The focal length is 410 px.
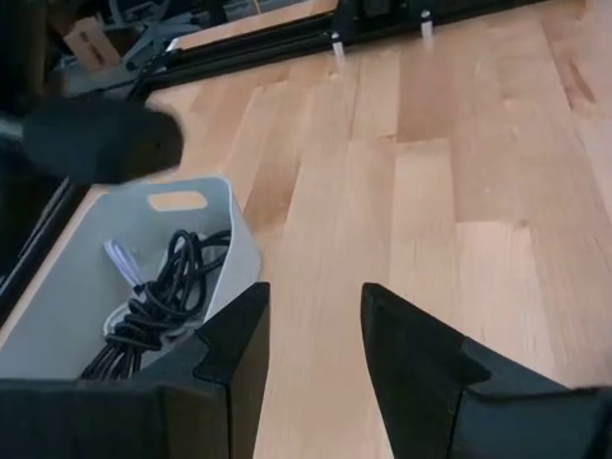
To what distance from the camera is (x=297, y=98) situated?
0.513 metres

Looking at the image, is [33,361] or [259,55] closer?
[33,361]

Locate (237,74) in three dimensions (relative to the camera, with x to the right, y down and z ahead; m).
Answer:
(-0.101, -0.228, 0.603)

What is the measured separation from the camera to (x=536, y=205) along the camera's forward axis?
0.318 meters

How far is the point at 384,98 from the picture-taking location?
18.13 inches

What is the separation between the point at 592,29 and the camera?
1.435ft

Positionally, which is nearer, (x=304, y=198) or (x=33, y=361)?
(x=33, y=361)

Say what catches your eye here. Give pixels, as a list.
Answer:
- black USB-C cable (165,300)

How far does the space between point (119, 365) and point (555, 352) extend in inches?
11.31

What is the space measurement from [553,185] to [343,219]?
16.2 cm

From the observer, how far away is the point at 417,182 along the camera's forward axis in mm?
366

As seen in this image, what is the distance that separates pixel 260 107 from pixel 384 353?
1.572ft

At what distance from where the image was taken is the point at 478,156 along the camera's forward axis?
366mm

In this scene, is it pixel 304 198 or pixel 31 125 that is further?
pixel 304 198

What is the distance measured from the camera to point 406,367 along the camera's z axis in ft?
0.255

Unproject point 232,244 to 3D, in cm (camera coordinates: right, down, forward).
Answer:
(-5.3, 1.1, 29.6)

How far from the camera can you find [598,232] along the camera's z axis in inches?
11.44

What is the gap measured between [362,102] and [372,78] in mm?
48
